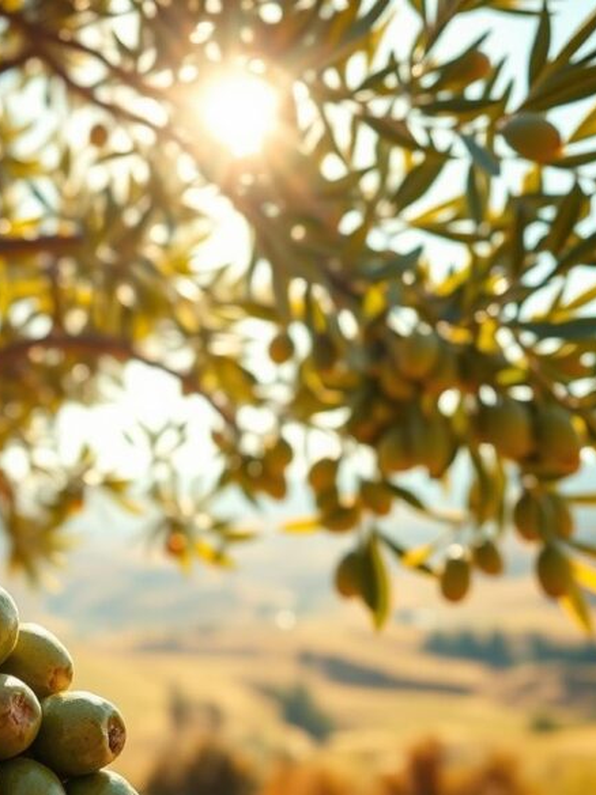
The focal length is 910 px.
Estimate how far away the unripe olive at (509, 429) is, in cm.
43.0
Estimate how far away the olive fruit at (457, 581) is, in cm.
54.6
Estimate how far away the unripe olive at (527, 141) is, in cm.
37.2
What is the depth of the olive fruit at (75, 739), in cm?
21.2
